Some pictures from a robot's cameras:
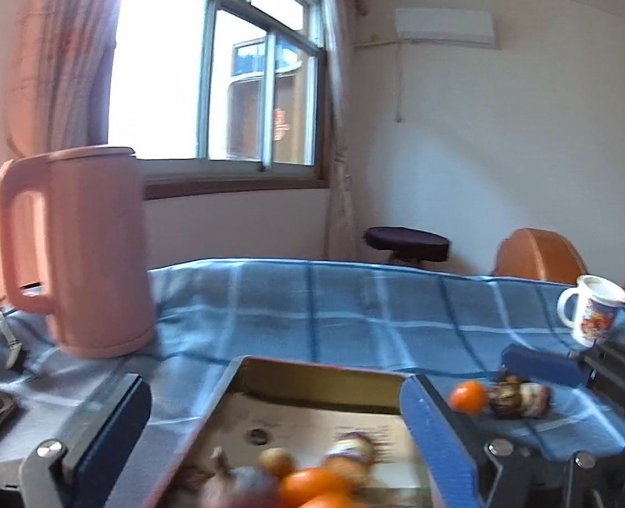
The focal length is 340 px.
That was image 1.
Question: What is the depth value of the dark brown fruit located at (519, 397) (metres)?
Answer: 0.26

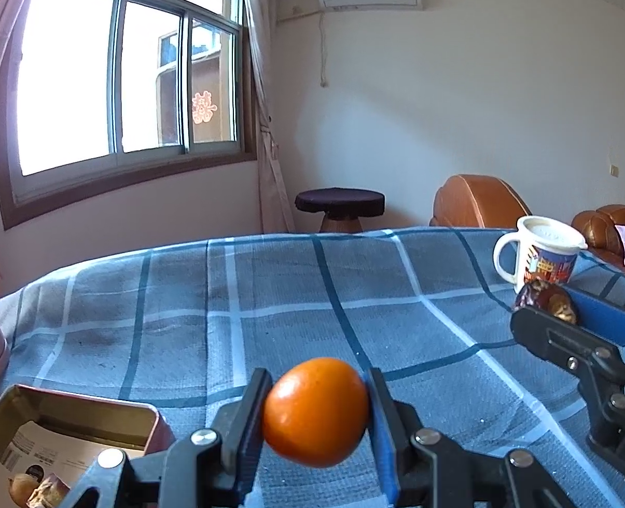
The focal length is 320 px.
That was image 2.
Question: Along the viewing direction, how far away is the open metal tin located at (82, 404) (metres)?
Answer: 0.14

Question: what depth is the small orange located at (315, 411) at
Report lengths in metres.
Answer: 0.08

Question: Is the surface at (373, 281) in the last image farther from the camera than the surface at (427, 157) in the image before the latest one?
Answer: No

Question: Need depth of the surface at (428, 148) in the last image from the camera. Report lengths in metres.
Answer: 2.19

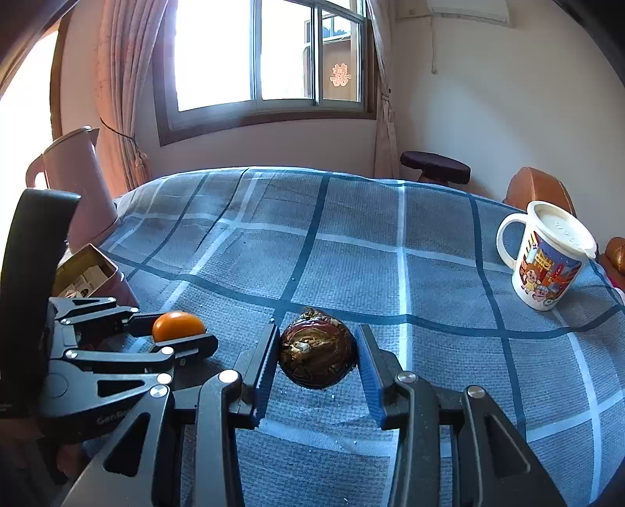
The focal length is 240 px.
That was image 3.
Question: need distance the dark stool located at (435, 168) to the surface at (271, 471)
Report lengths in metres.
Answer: 1.92

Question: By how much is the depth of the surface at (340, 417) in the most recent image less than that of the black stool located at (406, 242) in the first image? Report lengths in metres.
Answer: 1.97

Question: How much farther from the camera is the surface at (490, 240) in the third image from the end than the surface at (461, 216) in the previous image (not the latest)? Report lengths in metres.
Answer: 0.96

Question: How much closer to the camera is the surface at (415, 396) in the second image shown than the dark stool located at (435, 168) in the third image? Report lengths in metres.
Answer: 1.32

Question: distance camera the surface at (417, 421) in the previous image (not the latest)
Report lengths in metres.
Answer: 0.08

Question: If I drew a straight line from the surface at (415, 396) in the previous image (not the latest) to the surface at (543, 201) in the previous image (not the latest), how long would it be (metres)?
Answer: 2.56

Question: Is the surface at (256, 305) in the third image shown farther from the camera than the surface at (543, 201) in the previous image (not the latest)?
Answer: No

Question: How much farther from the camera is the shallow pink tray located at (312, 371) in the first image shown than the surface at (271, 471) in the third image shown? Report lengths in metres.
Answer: 0.17

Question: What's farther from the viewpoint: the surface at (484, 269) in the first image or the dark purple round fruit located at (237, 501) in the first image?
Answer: surface at (484, 269) in the first image

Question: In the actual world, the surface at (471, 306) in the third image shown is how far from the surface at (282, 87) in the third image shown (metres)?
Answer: 1.67

